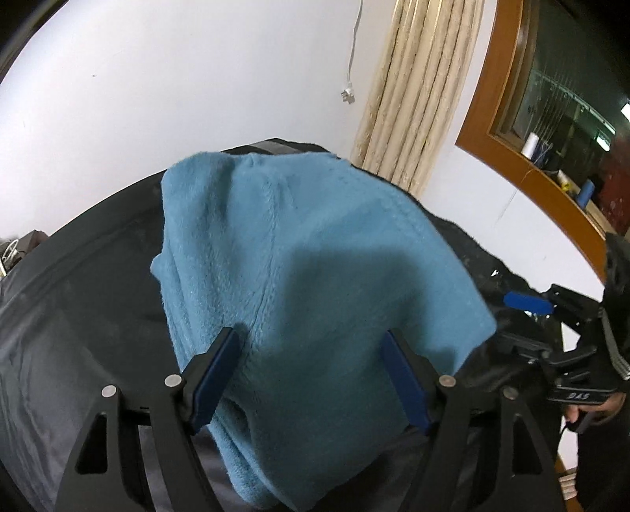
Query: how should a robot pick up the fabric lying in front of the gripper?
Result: pinch a fold of it gently between the fingers and lift slowly so it doesn't slip.
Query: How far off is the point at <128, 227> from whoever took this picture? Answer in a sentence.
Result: From where the picture was taken, the point at <128, 227> is about 0.221 metres away.
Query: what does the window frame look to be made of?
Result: it looks like it's made of brown wood.
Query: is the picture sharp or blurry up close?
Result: fairly sharp, with wide-angle distortion
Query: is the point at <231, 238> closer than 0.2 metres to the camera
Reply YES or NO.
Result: YES
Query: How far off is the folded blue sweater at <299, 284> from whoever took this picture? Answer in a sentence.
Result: The photo places the folded blue sweater at <299, 284> at a depth of 0.128 metres.
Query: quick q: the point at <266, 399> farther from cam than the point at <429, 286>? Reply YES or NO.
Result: NO
